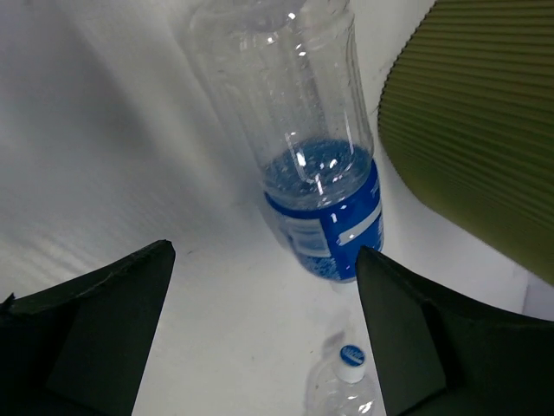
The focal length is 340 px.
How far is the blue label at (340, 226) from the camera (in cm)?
19.5
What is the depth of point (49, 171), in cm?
14.8
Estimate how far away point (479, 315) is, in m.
0.073
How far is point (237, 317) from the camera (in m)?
0.260
